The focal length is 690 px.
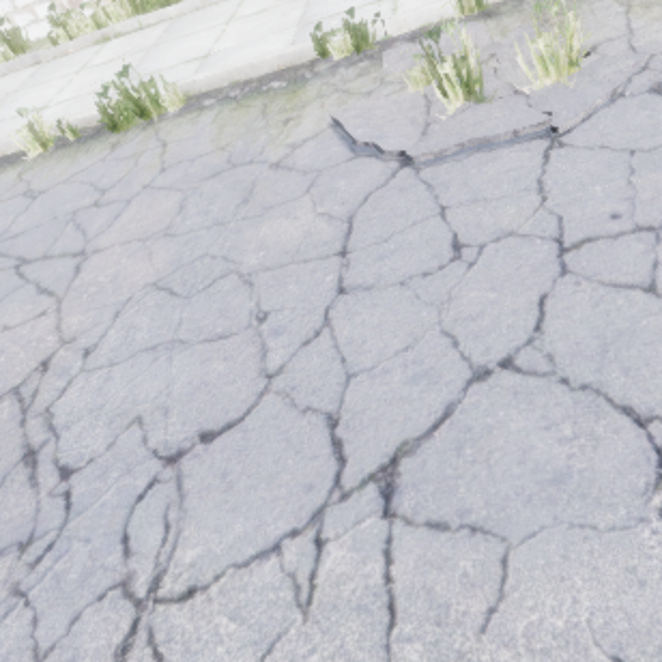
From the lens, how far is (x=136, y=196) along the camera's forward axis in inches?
194

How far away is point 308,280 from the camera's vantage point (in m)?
3.42

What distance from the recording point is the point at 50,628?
2.41 metres

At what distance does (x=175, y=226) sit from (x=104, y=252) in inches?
19.4

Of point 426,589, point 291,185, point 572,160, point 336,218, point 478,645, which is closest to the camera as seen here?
point 478,645

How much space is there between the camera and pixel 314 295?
3.31 meters

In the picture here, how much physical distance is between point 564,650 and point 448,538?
0.46 metres

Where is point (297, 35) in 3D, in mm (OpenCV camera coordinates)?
(-305, -2815, 6501)

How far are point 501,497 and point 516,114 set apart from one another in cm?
254

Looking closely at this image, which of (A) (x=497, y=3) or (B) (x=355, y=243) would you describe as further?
(A) (x=497, y=3)

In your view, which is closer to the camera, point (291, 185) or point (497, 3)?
point (291, 185)

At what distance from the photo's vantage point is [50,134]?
260 inches

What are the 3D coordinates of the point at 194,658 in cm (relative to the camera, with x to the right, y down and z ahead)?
(-41, 100, 214)

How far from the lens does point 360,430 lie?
2.58 m

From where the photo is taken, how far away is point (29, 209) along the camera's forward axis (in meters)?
5.45

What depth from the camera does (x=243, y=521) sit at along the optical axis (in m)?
2.46

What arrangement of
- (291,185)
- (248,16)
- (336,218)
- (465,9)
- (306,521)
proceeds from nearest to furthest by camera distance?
(306,521) < (336,218) < (291,185) < (465,9) < (248,16)

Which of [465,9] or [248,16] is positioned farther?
[248,16]

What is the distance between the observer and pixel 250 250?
383 centimetres

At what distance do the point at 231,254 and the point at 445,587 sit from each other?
7.78 feet

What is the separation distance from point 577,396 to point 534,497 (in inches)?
16.8

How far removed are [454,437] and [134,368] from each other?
5.58ft

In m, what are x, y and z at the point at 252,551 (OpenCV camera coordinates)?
(-0.26, 0.74, 2.35)
